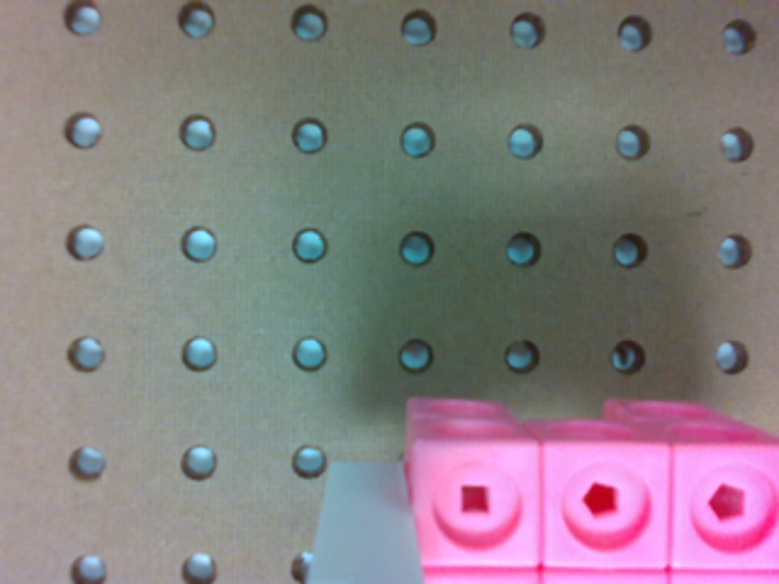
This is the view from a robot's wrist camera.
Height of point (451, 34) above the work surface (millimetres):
0
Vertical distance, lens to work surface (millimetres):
175
